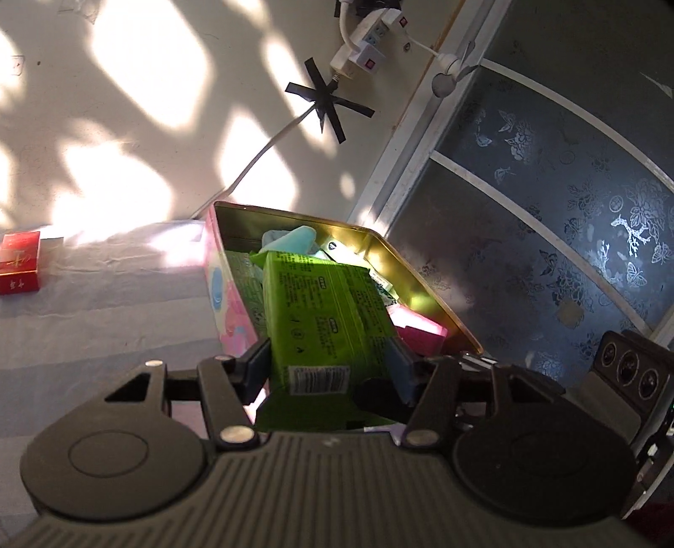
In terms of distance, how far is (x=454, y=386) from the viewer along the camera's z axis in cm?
8.1

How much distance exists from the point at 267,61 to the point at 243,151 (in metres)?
0.152

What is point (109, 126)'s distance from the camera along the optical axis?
29.3 cm

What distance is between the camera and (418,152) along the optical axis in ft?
2.254

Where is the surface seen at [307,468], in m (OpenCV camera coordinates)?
(-0.004, 0.037, 0.051)

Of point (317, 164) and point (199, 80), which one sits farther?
point (317, 164)

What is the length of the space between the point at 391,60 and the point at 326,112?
0.191 metres

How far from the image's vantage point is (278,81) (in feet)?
1.364

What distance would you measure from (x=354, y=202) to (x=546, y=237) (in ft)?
1.498

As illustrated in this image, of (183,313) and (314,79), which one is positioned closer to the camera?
(183,313)

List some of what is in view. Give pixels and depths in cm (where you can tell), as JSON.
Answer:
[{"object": "white power strip", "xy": [362, 46], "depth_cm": 38.9}, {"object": "frosted floral-patterned glass door", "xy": [568, 197]}]

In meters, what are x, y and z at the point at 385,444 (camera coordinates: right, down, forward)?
(0.012, 0.036, 0.058)

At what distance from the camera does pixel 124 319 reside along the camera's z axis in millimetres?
256

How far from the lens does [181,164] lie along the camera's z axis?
406 mm

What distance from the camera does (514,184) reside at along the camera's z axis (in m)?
0.564

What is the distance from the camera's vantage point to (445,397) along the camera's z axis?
0.246ft

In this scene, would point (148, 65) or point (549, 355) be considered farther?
point (549, 355)

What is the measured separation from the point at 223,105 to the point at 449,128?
511 mm
